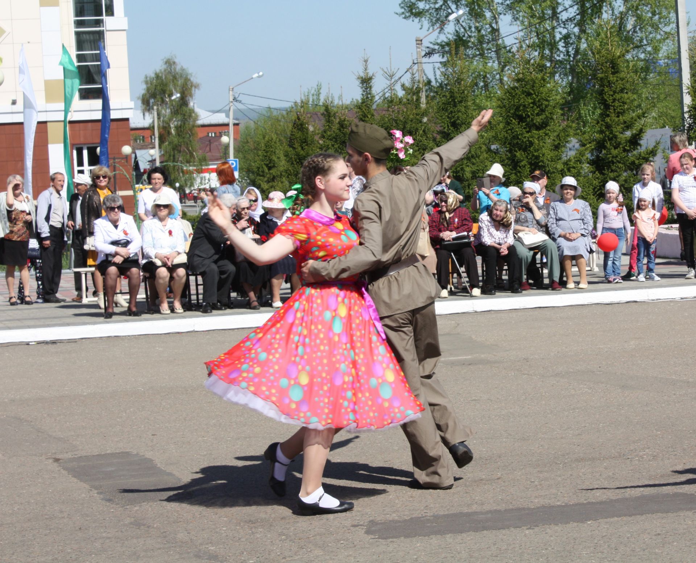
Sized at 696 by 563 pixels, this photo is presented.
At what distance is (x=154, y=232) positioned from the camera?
41.8 feet

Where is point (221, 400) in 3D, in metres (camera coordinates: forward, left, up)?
(7.86, 1.05, -0.99)

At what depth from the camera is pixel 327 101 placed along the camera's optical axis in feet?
104

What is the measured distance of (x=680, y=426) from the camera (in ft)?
20.6

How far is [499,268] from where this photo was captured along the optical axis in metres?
14.7

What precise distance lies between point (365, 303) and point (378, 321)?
4.8 inches

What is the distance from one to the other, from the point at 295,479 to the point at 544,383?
3082mm

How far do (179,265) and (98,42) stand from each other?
113 feet

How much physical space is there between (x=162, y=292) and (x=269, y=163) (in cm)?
3616

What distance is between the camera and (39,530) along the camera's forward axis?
15.1ft

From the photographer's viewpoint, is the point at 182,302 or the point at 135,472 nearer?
the point at 135,472

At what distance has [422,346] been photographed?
17.1 ft

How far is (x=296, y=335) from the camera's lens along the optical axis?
15.4 feet

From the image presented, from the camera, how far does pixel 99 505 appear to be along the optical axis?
503 centimetres

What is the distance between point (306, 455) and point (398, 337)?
0.82 metres

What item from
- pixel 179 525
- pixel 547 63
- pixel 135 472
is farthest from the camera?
pixel 547 63

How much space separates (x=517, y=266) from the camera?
1424 cm

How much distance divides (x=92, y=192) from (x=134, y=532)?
33.7 feet

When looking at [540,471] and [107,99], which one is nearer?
[540,471]

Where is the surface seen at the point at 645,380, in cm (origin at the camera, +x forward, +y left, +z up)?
(788, -247, -82)

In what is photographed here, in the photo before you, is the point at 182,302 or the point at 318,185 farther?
the point at 182,302

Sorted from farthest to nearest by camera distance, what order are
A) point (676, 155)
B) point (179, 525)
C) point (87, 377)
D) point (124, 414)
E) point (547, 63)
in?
1. point (547, 63)
2. point (676, 155)
3. point (87, 377)
4. point (124, 414)
5. point (179, 525)

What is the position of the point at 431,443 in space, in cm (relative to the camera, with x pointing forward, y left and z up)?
(514, -45, -88)
